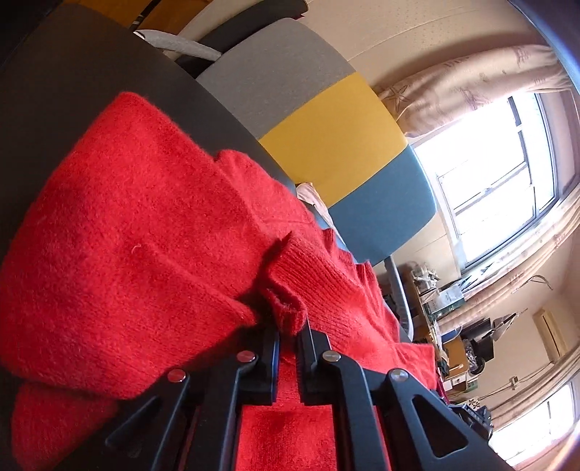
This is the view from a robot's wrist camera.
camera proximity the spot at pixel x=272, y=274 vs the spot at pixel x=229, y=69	the spot at pixel x=272, y=274
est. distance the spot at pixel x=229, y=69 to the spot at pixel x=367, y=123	0.55 metres
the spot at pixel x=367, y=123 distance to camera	0.69 metres
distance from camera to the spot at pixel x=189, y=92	0.21 metres
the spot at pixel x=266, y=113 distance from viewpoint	0.67 metres
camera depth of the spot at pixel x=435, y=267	1.34 metres
